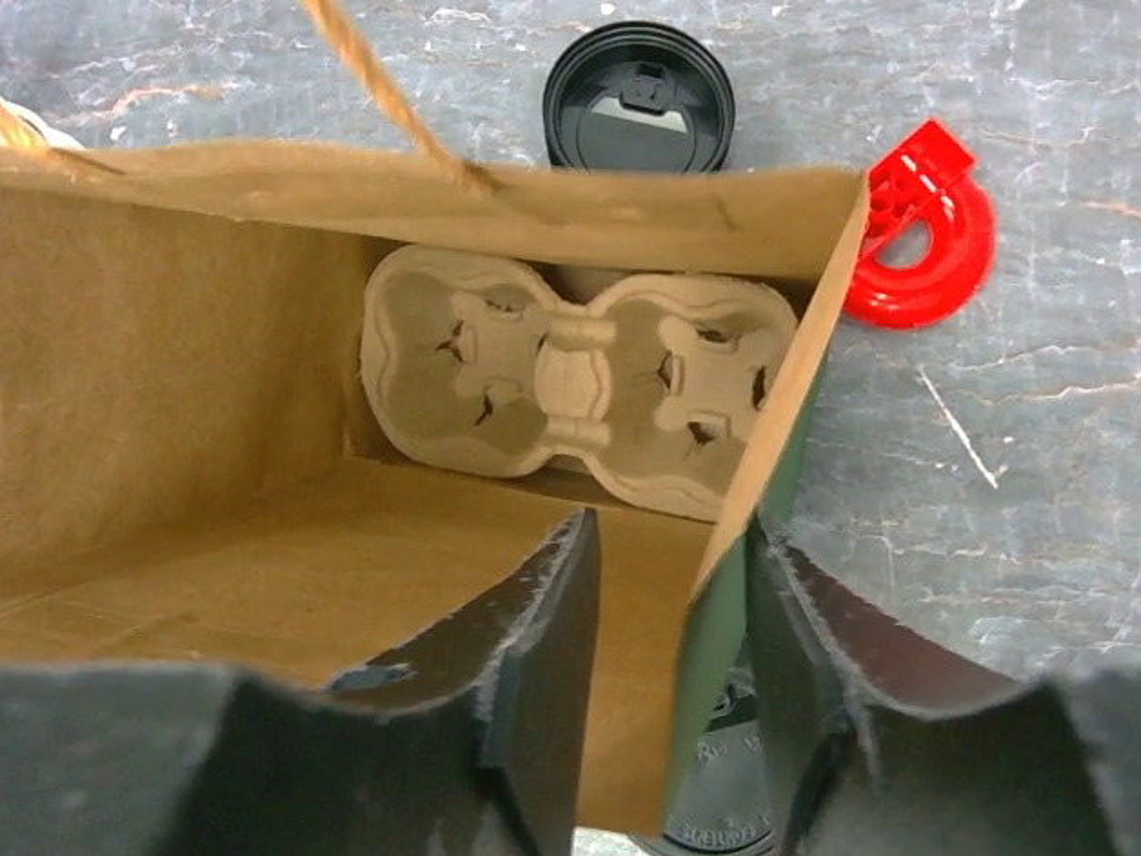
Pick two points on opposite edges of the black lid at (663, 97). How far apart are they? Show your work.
Physical size ~ 9.2 cm
Edge pixels: (544, 97), (733, 97)
Size in pixels = 733 - 544 = 189 px
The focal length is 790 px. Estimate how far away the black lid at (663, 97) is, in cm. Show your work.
Depth = focal length * physical size / size in pixels = 790 * 9.2 / 189 = 38.5 cm
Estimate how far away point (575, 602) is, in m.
0.11
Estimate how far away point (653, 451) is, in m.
0.29
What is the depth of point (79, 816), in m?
0.03
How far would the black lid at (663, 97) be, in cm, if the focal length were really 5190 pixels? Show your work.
Depth = focal length * physical size / size in pixels = 5190 * 9.2 / 189 = 252.6 cm
